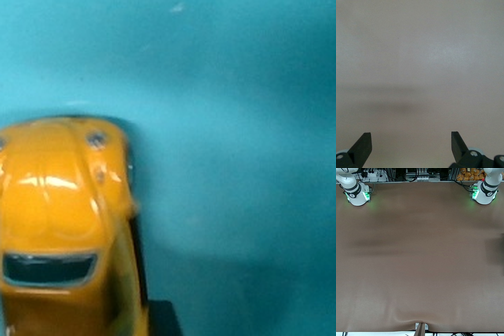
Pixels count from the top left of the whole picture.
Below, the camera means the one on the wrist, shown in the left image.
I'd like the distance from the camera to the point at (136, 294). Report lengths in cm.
~15.9 cm
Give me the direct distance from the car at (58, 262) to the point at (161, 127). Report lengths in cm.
~5.5 cm
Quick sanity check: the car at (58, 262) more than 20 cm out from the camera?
no
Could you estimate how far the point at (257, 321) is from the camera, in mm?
~196 mm
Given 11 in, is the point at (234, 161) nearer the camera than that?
yes
